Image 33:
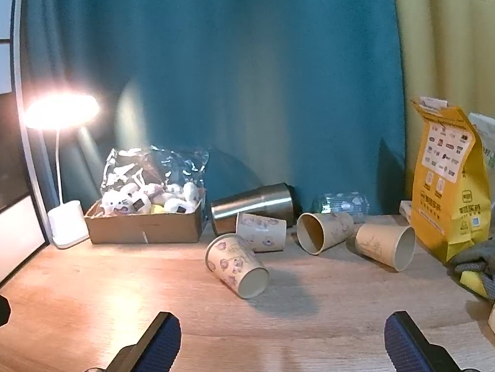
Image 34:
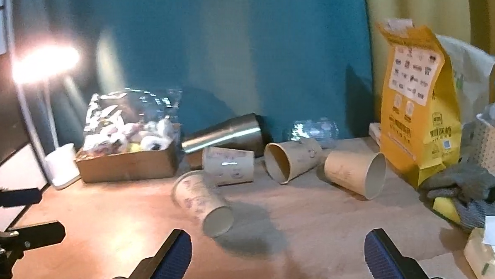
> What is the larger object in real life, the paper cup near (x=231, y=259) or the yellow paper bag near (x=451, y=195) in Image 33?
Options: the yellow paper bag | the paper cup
the yellow paper bag
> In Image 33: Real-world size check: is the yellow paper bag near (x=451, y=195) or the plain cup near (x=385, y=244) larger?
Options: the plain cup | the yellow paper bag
the yellow paper bag
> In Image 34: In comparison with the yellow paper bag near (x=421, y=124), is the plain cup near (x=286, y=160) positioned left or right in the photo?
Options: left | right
left
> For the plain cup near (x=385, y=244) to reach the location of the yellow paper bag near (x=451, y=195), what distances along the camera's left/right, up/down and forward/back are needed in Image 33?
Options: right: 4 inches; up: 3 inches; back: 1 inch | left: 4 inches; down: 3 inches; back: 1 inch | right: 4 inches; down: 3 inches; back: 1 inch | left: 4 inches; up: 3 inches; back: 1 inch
right: 4 inches; up: 3 inches; back: 1 inch
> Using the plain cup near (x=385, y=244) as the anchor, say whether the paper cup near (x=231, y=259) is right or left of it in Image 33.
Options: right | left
left
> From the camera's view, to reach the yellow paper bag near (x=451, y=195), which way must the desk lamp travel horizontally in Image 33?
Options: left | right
right
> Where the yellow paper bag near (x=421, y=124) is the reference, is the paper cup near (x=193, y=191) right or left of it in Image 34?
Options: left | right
left
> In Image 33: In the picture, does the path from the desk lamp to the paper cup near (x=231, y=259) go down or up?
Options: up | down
down
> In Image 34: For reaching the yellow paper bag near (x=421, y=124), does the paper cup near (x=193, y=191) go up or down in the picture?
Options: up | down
up
